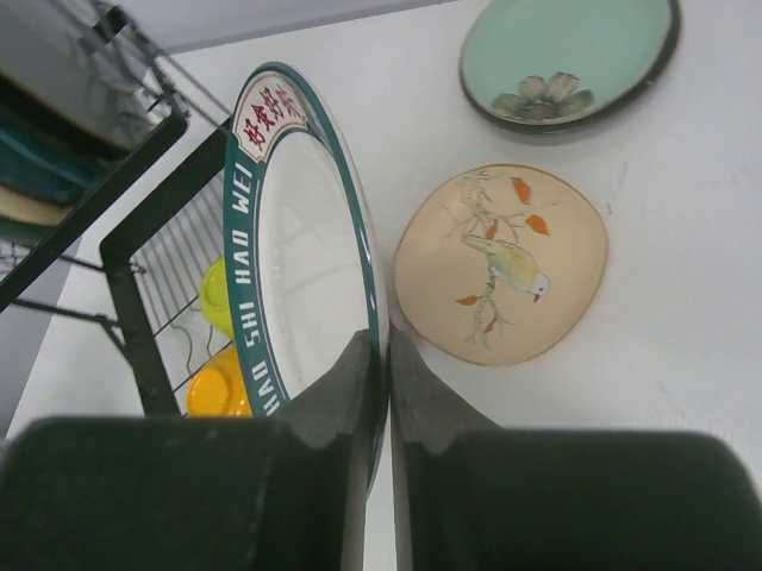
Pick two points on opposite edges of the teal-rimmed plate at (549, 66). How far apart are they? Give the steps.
Physical size ≈ 20.4 cm
Edges: (460, 66), (664, 66)
Size in pixels = 664 - 460 = 204 px
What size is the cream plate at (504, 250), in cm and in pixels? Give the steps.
Physical size ≈ 20.0 cm
Edges: (448, 352), (551, 175)
Size in pixels = sqrt((551 - 448)^2 + (352 - 175)^2) = 205 px
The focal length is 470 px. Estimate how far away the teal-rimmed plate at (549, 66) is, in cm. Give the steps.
Depth = focal length * physical size / size in pixels = 470 * 20.4 / 204 = 47.0 cm
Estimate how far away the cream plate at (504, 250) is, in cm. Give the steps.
Depth = focal length * physical size / size in pixels = 470 * 20.0 / 205 = 45.9 cm
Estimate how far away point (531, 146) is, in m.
0.492
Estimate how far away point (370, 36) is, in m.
0.650
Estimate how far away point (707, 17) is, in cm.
45.7
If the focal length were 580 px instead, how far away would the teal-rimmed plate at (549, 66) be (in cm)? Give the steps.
Depth = focal length * physical size / size in pixels = 580 * 20.4 / 204 = 58.0 cm
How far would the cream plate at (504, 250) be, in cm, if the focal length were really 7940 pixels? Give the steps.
Depth = focal length * physical size / size in pixels = 7940 * 20.0 / 205 = 774.6 cm
